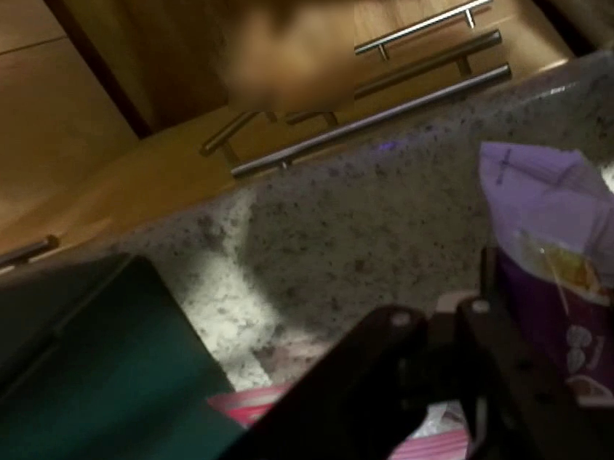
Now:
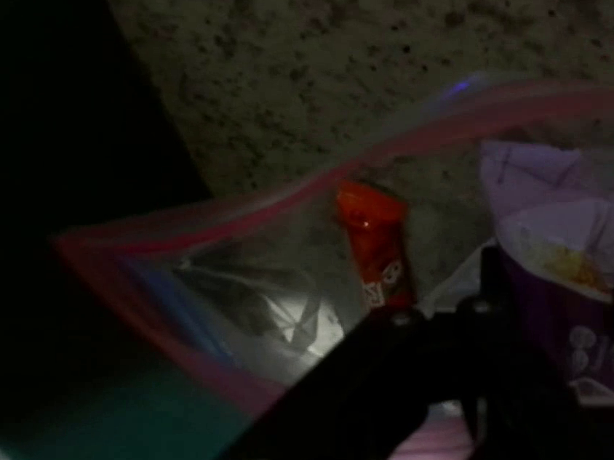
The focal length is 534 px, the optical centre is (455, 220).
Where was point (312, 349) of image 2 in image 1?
out of view
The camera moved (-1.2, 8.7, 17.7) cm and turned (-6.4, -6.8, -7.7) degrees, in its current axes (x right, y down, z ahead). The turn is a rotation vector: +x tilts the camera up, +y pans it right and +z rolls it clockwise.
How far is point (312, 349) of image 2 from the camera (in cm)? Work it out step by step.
In image 1: out of view, so can't triangulate
Estimated depth ≈ 24.5 cm
